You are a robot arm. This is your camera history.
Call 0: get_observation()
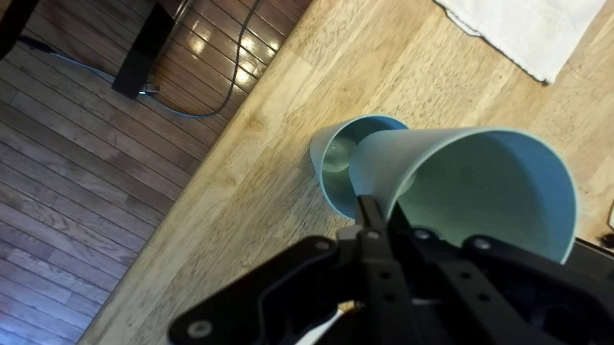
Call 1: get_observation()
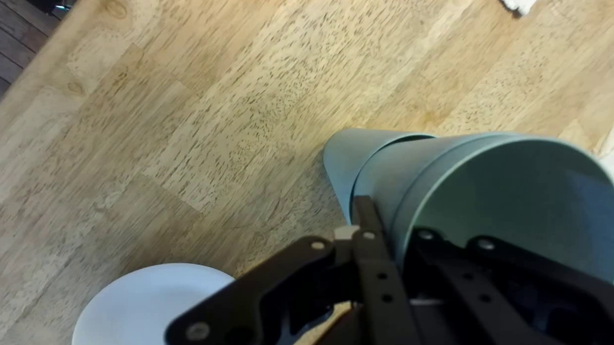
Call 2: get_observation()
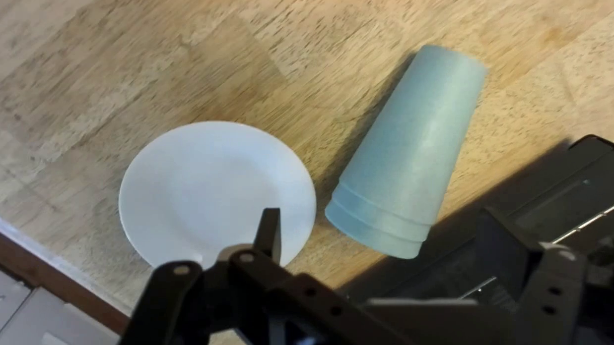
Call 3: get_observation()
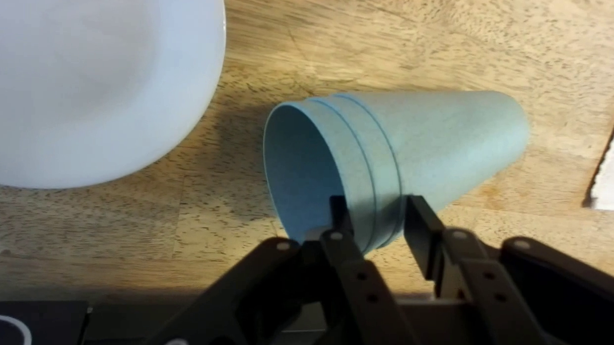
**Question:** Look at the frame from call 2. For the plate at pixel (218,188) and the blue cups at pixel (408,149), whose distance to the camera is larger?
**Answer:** Probably the plate.

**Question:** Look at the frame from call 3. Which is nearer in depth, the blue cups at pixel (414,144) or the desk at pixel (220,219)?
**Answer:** The blue cups is nearer.

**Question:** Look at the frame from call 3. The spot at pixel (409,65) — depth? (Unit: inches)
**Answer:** 9.8 inches.

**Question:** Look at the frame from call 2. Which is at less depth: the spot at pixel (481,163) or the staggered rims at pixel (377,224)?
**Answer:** The staggered rims at pixel (377,224) is the nearer one.

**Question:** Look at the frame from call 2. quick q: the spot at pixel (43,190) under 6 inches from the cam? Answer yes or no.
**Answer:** no

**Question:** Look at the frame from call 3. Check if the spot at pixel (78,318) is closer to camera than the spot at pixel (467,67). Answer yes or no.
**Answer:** yes

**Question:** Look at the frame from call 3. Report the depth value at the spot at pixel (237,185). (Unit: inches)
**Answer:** Maybe 9.5 inches.

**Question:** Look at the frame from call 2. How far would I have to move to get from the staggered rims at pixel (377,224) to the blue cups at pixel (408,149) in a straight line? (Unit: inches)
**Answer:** Roughly 2.4 inches in a straight line.

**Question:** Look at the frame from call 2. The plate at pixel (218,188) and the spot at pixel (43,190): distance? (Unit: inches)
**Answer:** I get 5.7 inches.

